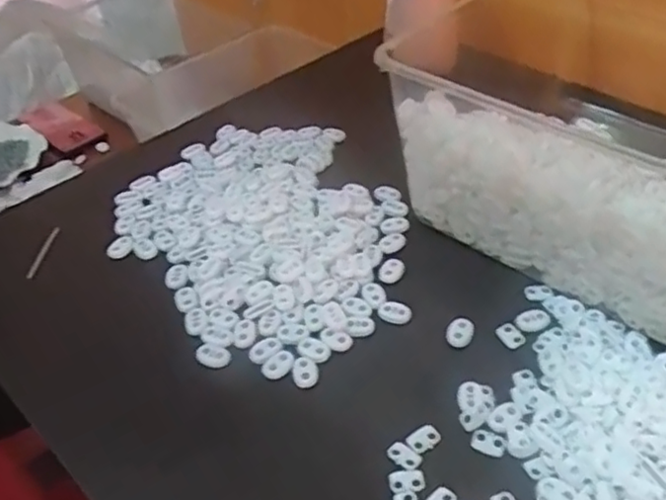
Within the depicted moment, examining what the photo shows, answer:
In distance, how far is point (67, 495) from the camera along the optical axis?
1087 mm

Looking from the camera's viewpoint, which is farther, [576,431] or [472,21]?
[472,21]

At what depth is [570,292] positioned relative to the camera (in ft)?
1.482

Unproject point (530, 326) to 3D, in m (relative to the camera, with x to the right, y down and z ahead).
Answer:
(0.135, 0.052, 0.435)

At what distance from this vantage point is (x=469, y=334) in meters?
0.434

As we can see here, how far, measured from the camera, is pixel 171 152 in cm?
60.8

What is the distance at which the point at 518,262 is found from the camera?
472 mm

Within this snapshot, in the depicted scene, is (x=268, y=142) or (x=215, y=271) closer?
(x=215, y=271)

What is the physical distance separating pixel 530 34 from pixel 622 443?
450 mm

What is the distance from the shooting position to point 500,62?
2.097 ft

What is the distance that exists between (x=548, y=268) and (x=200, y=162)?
1.070 ft

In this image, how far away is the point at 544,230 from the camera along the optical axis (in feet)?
1.390

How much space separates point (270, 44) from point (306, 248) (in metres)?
0.620

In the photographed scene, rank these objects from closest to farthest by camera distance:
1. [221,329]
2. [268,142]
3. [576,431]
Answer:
[576,431], [221,329], [268,142]

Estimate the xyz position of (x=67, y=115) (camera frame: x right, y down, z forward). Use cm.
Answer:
(-45.5, -23.1, 112.6)

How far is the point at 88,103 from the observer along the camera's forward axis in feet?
3.677

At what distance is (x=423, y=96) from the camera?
490mm

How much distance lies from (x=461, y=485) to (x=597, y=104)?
0.442m

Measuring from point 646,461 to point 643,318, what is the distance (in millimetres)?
107

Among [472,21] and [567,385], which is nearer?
[567,385]

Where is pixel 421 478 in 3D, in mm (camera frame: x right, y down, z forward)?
(51, 130, 364)

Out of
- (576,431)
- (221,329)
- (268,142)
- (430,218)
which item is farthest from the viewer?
(268,142)

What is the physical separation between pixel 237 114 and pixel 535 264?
402mm
